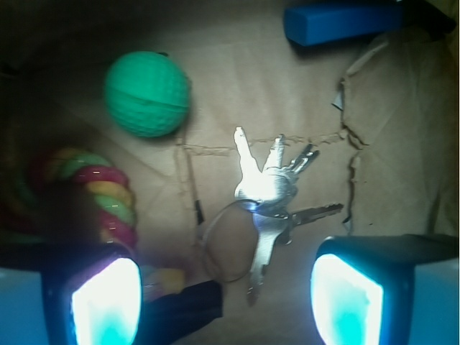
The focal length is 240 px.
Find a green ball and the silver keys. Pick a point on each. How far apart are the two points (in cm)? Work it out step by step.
Green ball: at (147, 93), depth ≈ 9.8 cm
Silver keys: at (266, 191), depth ≈ 14.2 cm
Gap across the image ≈ 7.3 cm
Depth gap = 14.2 - 9.8 = 4.4 cm
Straight-line distance = √(gap across the image² + depth gap²) = √(7.3² + 4.4²) = 8.5 cm
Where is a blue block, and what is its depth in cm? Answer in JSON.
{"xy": [337, 22], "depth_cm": 11.6}
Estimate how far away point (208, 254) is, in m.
0.140
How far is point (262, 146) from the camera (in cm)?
14.3
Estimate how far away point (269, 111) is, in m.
0.143
